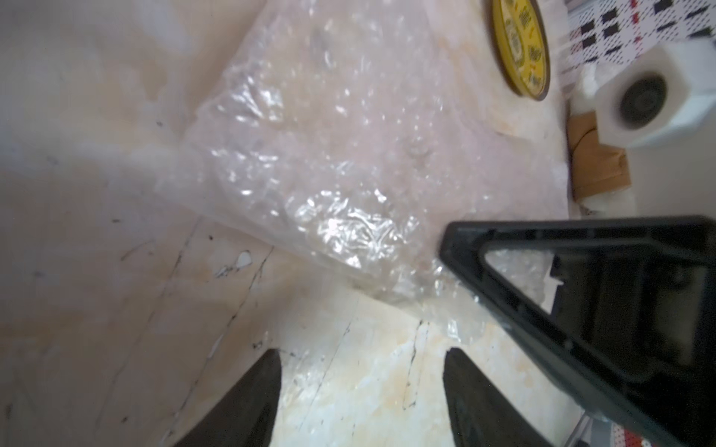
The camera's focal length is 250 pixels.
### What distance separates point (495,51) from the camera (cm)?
28.6 centimetres

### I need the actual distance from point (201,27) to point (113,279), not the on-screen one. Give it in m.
0.097 metres

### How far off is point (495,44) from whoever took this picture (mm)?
287 millimetres

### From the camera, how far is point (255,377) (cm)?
7.7 centimetres

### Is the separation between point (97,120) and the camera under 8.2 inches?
Yes

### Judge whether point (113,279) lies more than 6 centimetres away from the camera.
Yes

